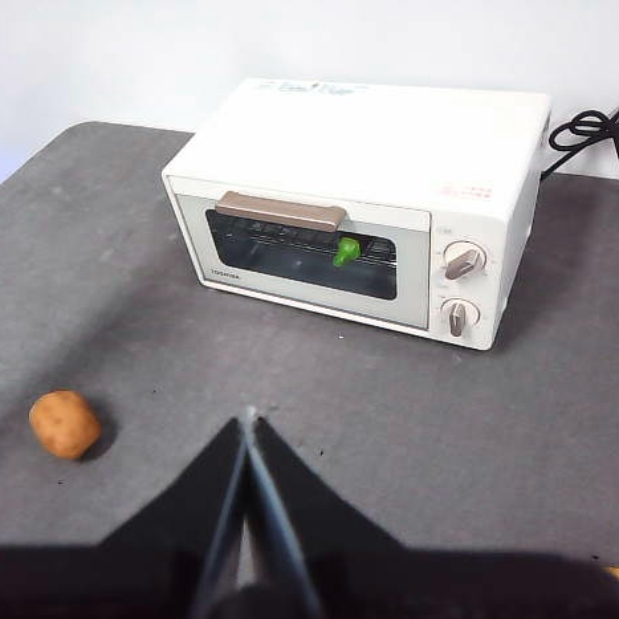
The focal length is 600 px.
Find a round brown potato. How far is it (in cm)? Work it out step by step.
Location: (66, 427)
Edges: (46, 393), (82, 453)
Apparent span = √((82 - 46)² + (453 - 393)²) = 70 px
True span ≈ 7.8 cm
Depth = focal length × true span / apparent span = 600 × 7.8 / 70 = 66.9 cm
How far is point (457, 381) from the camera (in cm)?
63.7
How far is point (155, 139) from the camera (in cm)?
110.3
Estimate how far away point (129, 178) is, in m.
1.030
